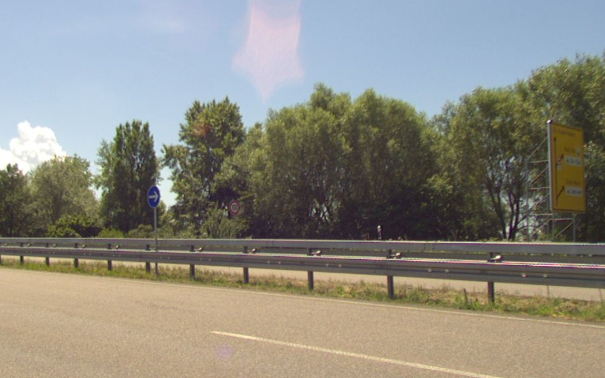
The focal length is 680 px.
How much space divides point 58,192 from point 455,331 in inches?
2624

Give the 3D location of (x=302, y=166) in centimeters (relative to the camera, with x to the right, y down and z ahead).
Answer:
(-6, -125, 4022)

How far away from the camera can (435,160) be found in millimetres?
41591

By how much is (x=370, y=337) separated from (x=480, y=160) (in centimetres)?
3099

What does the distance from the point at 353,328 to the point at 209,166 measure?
1618 inches

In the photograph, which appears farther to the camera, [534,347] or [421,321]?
[421,321]

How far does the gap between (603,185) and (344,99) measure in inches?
623

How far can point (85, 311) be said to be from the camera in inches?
428

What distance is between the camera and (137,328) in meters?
9.12

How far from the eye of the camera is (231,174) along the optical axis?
148 feet

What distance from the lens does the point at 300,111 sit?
3930cm

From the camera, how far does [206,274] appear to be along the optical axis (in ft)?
59.8

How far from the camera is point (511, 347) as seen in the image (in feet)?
25.3

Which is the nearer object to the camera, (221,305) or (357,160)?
(221,305)

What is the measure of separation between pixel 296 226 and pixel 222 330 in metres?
33.3

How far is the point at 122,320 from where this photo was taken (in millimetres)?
9699

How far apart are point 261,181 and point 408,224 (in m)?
9.11

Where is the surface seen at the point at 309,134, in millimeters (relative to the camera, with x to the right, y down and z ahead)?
(324, -3023, 39964)

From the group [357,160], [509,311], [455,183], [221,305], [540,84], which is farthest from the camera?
[357,160]

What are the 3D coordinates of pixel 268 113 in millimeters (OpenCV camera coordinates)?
(-2067, -4222, 39360)

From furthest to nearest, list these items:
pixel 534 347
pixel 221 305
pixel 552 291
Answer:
pixel 552 291
pixel 221 305
pixel 534 347

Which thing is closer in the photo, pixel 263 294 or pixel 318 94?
pixel 263 294

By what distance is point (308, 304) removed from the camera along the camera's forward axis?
38.4ft
